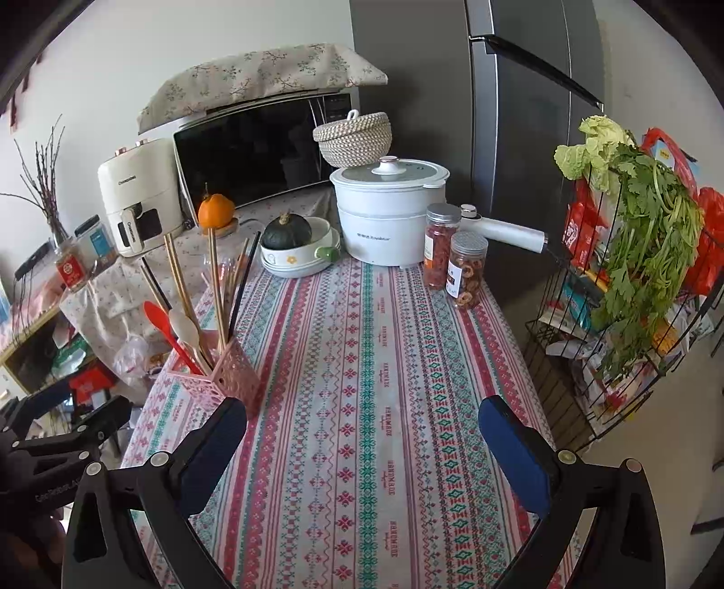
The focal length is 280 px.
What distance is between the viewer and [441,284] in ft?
1.584

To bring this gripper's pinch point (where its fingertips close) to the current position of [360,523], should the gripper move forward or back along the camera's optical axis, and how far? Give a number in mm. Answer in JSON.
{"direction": "forward", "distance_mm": 97}

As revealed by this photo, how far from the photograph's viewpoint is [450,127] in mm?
545

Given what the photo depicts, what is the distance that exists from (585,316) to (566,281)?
0.267ft

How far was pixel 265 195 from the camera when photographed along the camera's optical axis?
0.624 metres

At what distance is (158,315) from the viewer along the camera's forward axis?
0.877ft

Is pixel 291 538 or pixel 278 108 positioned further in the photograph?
pixel 278 108

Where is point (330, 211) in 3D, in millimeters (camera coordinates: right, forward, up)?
(-98, 764, 310)

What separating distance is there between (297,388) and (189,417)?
0.172m

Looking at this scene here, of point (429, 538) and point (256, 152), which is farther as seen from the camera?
point (256, 152)

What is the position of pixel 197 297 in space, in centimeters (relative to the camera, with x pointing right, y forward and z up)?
(-47.5, 69.2, 6.0)

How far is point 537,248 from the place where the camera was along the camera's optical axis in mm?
425

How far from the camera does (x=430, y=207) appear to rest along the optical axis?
41.7 cm

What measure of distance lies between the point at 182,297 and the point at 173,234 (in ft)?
1.537

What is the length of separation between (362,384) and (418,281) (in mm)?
245

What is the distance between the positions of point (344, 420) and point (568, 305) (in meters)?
0.412

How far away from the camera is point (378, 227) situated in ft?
1.571

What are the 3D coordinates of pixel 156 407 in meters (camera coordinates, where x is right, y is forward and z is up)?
(-0.331, 0.337, -0.141)

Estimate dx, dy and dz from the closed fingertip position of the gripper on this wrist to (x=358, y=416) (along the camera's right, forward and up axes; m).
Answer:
(-0.008, 0.197, -0.082)

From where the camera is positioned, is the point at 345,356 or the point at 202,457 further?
the point at 345,356

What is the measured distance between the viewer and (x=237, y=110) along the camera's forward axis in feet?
1.474

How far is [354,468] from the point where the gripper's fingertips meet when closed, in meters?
0.194

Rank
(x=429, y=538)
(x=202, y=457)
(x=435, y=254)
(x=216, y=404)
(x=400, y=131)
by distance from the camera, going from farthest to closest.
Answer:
1. (x=400, y=131)
2. (x=435, y=254)
3. (x=216, y=404)
4. (x=429, y=538)
5. (x=202, y=457)

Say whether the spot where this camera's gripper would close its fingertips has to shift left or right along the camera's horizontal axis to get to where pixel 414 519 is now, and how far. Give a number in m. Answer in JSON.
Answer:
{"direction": "right", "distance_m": 0.049}

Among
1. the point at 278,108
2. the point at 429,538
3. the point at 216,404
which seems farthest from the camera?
the point at 278,108

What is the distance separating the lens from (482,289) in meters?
0.483

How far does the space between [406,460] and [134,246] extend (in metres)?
0.730
